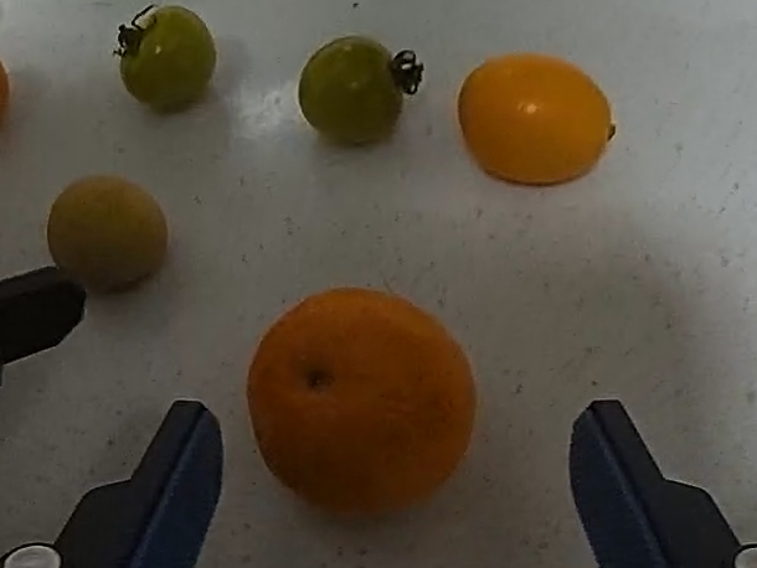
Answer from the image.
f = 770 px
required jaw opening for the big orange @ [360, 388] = 3.9 centimeters.
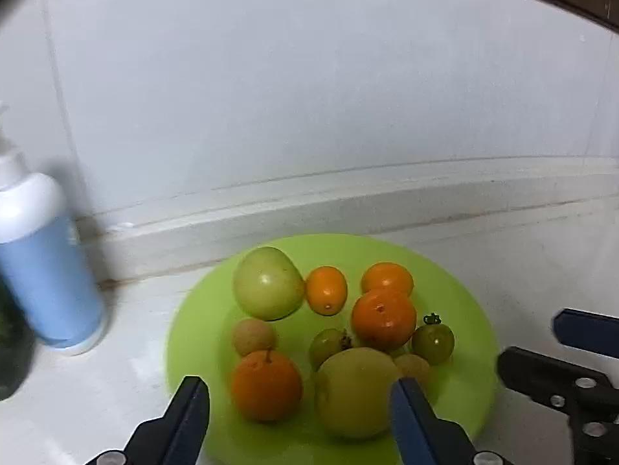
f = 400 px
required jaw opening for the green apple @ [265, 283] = 4.5 centimeters.
